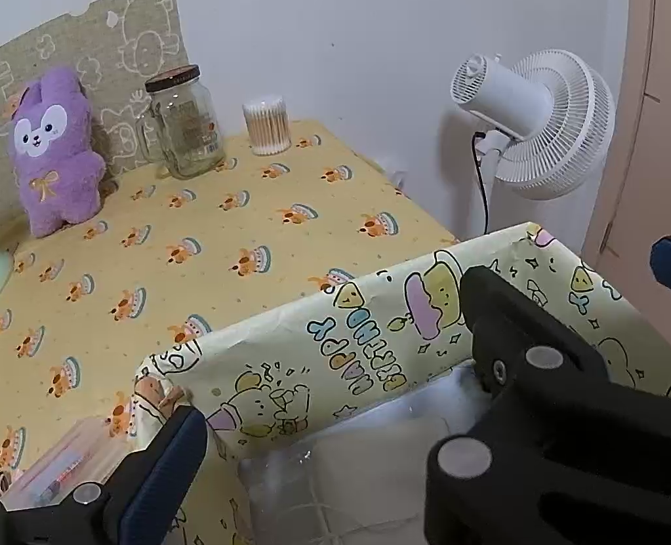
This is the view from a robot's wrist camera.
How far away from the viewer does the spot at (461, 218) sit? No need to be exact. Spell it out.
ninety-three centimetres
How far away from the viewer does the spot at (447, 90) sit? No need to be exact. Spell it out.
seventy-one centimetres
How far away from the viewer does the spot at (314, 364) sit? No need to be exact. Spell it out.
seventeen centimetres
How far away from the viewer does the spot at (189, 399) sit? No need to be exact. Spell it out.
fifteen centimetres
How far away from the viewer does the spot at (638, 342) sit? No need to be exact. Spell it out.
thirteen centimetres
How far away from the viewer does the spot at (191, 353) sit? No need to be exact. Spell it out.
fourteen centimetres
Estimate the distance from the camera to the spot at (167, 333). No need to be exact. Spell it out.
twenty-nine centimetres
